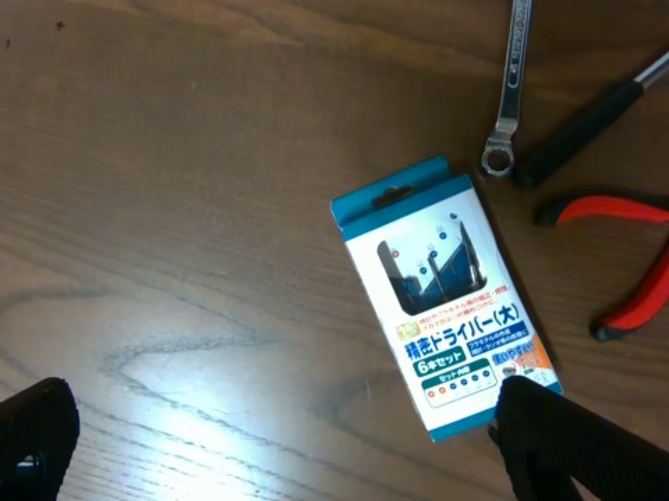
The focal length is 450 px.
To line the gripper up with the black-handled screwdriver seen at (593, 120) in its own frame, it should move 177 millimetres right and 32 millimetres up.
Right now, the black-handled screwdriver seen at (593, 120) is 262 millimetres from the gripper tips.
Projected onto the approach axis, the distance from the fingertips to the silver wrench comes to 193 millimetres.
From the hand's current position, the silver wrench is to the right.
